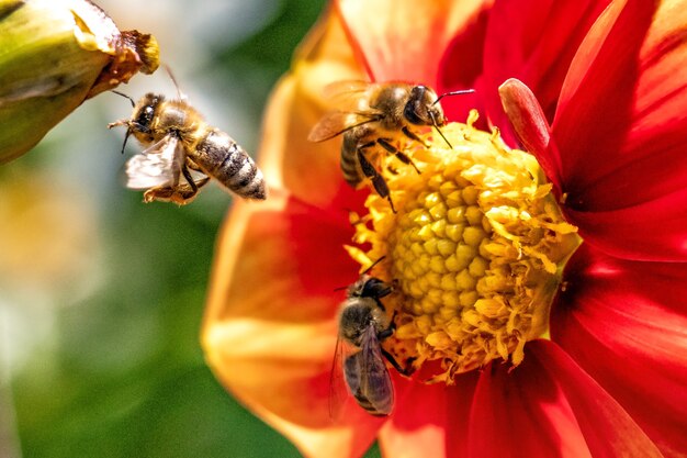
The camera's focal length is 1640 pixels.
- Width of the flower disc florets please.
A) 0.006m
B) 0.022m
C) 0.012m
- B
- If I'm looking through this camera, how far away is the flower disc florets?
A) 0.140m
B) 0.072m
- A
